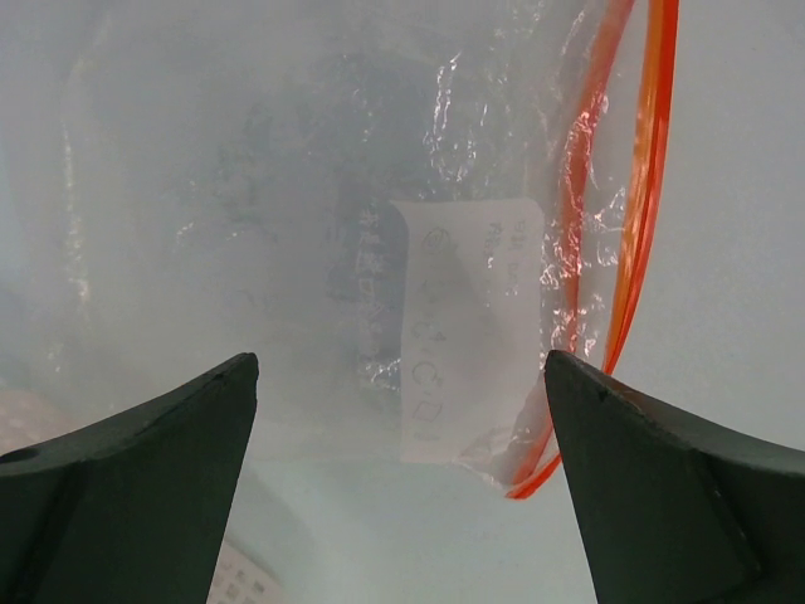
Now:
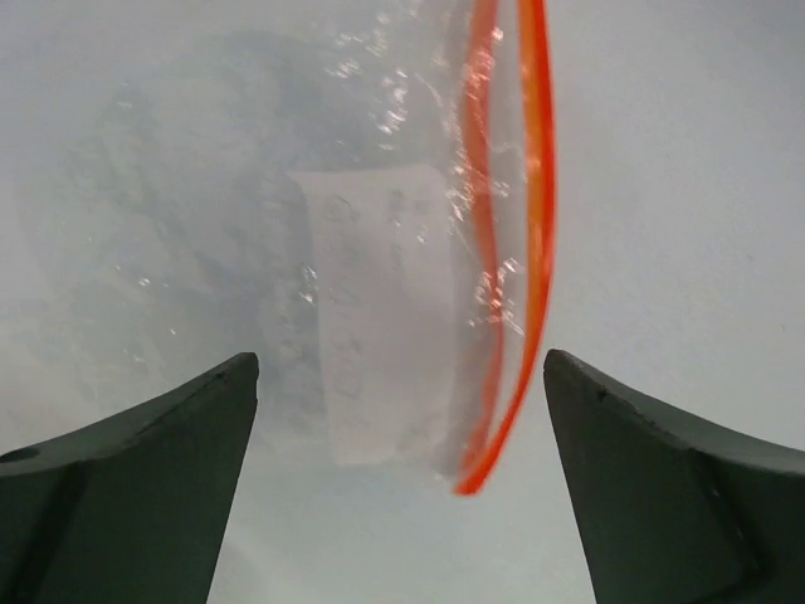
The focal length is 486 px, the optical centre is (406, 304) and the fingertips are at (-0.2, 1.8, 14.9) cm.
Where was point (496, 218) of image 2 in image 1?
[588, 255]
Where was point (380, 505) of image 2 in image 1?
[437, 500]
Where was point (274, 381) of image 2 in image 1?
[354, 385]
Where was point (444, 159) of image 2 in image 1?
[546, 194]
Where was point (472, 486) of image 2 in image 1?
[523, 493]
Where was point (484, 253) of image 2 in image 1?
[572, 288]
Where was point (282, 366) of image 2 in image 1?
[363, 373]
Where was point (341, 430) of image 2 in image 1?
[412, 433]
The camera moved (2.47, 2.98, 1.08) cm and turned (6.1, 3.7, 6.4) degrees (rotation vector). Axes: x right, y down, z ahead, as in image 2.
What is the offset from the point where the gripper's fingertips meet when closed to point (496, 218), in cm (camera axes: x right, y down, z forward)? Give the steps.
Match in image 1: (588, 255)
Lens distortion: small
Without the rotation = (588, 255) rotated by (-6.1, -3.7, -6.4) degrees = (548, 290)
Shift in y = 290 - 218 = 72 px
Pixels from centre = 290 - 304 = -14 px
Depth = (focal length * move down - pixels from centre * move ahead) / shift = (486 * 2.98 - (-14) * 1.08) / 72 = (1448.28 - (-15.12)) / 72 = 1463.4 / 72 = 20.3 cm
Right of the camera = (x - centre x) * depth / focal length = (496 - 406) * 20.3 / 486 = 3.8 cm
Down from the camera = (y - centre y) * depth / focal length = (218 - 304) * 20.3 / 486 = -3.6 cm
Offset = (right, down, depth) - fingertips = (3.8, -3.6, 20.3) - (-0.2, 1.8, 14.9) = (4.0, -5.4, 5.4) cm
Between the fingers? no
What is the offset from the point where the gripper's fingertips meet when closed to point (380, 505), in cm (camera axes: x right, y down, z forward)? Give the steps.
Match in image 1: (437, 500)
Lens distortion: small
Without the rotation = (437, 500) rotated by (-6.1, -3.7, -6.4) degrees = (432, 559)
Shift in y = 559 - 505 = 54 px
Pixels from centre = 559 - 304 = 255 px
Depth = (focal length * move down - pixels from centre * move ahead) / shift = (486 * 2.98 - 255 * 1.08) / 54 = (1448.28 - 275.4) / 54 = 1172.88 / 54 = 21.7 cm
Right of the camera = (x - centre x) * depth / focal length = (380 - 406) * 21.7 / 486 = -1.2 cm
Down from the camera = (y - centre y) * depth / focal length = (505 - 304) * 21.7 / 486 = 9.0 cm
Offset = (right, down, depth) - fingertips = (-1.2, 9.0, 21.7) - (-0.2, 1.8, 14.9) = (-1.0, 7.2, 6.8) cm
Between the fingers? no
